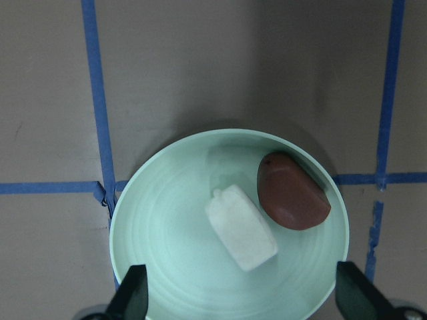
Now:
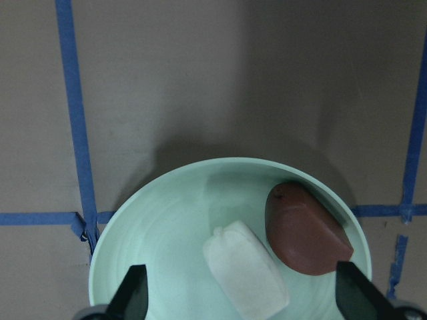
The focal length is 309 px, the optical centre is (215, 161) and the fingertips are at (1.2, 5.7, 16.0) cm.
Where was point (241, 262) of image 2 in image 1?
[236, 215]
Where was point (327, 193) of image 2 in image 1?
[310, 161]
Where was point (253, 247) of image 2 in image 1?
[246, 203]
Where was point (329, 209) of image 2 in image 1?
[312, 175]
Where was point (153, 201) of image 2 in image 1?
[162, 170]
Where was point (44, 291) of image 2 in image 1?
[69, 252]
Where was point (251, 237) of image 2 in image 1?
[244, 196]
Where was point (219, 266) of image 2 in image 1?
[218, 219]
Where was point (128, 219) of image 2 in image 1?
[142, 184]
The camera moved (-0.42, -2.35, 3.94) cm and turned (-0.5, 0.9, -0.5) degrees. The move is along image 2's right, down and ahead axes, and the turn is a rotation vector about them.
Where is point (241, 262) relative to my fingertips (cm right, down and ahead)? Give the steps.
In image 1: (236, 215)
Lens distortion: small
Corrected for the turn = (236, 215) rotated by (0.5, -0.9, 0.5) degrees = (231, 212)
Disparity in y = 212 − 262 = -50 px
Pixels from centre = 212 − 161 = 51 px
Depth = (focal length × move down − pixels from centre × move ahead) / disparity = (309 × (-2.35) − 51 × 3.94) / (-50) = (-726.15 − 200.94) / (-50) = -927.09 / (-50) = 18.5 cm
Right of the camera = (x − centre x) × depth / focal length = (241 − 215) × 18.5 / 309 = 1.6 cm
Down from the camera = (y − centre y) × depth / focal length = (262 − 161) × 18.5 / 309 = 6.0 cm
From the fingertips = (right, down, depth) − fingertips = (1.6, 6.0, 18.5) − (1.2, 5.7, 16.0) = (0.4, 0.3, 2.5) cm
Between the fingers? no
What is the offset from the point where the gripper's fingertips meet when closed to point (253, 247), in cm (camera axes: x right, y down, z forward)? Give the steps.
In image 1: (246, 203)
Lens distortion: small
Corrected for the turn = (246, 203) rotated by (0.5, -0.9, 0.5) degrees = (241, 200)
Disparity in y = 200 − 247 = -47 px
Pixels from centre = 200 − 161 = 39 px
Depth = (focal length × move down − pixels from centre × move ahead) / disparity = (309 × (-2.35) − 39 × 3.94) / (-47) = (-726.15 − 153.66) / (-47) = -879.81 / (-47) = 18.7 cm
Right of the camera = (x − centre x) × depth / focal length = (253 − 215) × 18.7 / 309 = 2.3 cm
Down from the camera = (y − centre y) × depth / focal length = (247 − 161) × 18.7 / 309 = 5.2 cm
From the fingertips = (right, down, depth) − fingertips = (2.3, 5.2, 18.7) − (1.2, 5.7, 16.0) = (1.1, -0.5, 2.7) cm
Between the fingers? no
